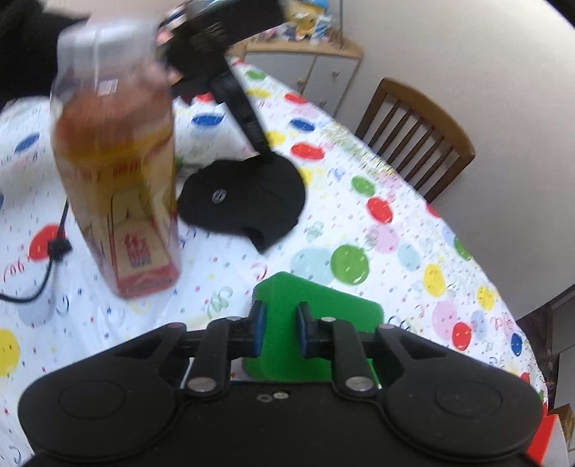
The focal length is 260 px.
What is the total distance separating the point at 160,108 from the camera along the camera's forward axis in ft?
0.311

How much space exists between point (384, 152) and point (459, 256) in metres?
0.792

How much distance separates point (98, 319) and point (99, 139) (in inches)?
5.88

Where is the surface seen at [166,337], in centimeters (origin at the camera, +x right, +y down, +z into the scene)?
(-3.8, 3.0, 7.8)

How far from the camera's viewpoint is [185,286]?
8.11 inches

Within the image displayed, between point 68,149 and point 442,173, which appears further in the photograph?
point 442,173

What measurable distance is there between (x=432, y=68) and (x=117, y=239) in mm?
1060

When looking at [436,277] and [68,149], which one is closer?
[68,149]

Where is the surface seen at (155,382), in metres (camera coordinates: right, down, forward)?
(-0.030, 0.033, 0.053)

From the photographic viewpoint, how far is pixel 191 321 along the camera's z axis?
192 millimetres

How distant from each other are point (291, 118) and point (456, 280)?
0.349 metres

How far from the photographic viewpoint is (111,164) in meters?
0.091

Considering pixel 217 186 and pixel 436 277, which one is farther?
pixel 436 277

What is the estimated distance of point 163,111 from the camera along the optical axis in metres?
0.097

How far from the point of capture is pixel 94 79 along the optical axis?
6.6cm

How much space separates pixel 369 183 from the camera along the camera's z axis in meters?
0.353

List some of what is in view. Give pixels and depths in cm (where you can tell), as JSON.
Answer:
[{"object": "balloon-print tablecloth", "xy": [395, 251], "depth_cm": 29.6}, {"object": "black cable", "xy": [54, 251]}, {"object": "green sponge", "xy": [316, 316]}]

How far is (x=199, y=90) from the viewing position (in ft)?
0.601
